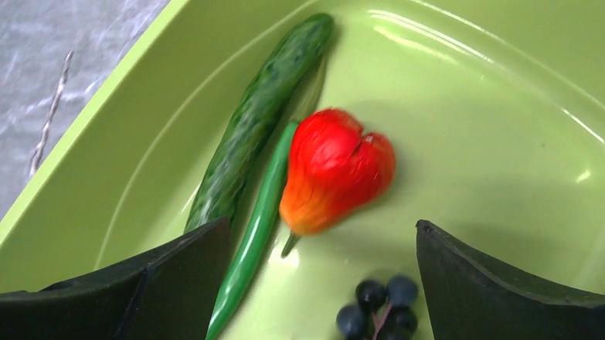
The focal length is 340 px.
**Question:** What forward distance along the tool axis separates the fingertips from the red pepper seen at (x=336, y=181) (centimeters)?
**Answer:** Approximately 2.9 cm.

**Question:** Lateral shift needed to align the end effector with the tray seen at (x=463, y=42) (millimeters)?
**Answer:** It comes to 87 mm right.

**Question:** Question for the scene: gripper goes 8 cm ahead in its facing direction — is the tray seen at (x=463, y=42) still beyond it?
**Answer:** Yes

